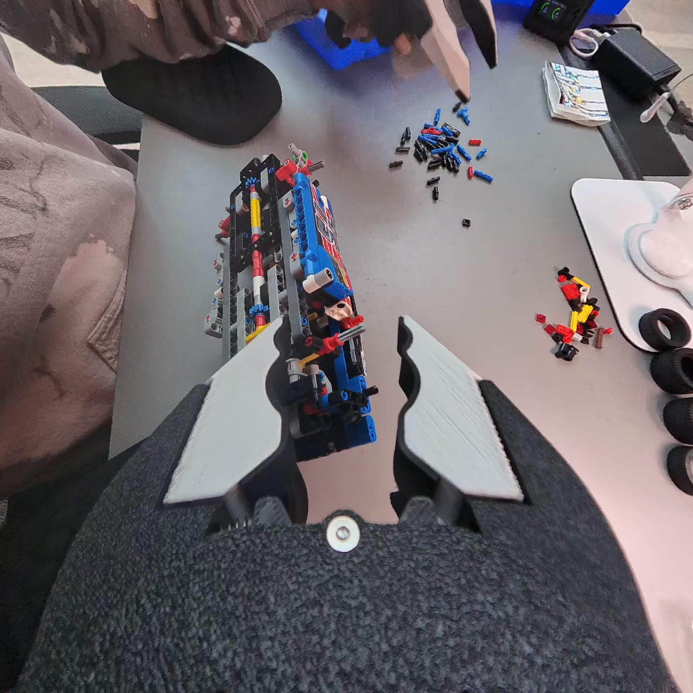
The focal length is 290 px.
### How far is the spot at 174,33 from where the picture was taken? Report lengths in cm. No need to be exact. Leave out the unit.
29

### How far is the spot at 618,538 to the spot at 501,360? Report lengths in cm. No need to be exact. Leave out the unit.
17

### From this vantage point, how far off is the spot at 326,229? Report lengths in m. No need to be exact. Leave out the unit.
0.19

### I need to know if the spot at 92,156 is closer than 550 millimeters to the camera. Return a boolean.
True

